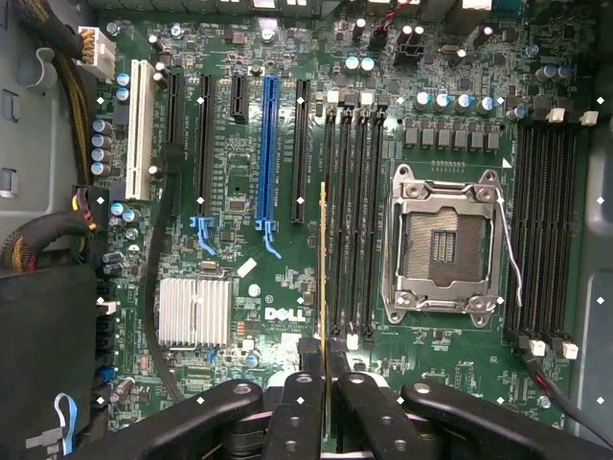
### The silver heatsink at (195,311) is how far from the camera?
approximately 24.2 centimetres

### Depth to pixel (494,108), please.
approximately 24.3 centimetres

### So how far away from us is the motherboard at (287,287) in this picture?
approximately 24.8 centimetres

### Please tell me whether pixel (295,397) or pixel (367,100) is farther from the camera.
pixel (367,100)

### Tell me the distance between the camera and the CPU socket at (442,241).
approximately 24.3 centimetres

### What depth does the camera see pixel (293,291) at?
approximately 24.8 centimetres

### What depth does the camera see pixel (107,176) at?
approximately 24.5 centimetres

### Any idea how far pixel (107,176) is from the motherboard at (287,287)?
approximately 13.9 centimetres

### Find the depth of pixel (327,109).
approximately 23.4 centimetres

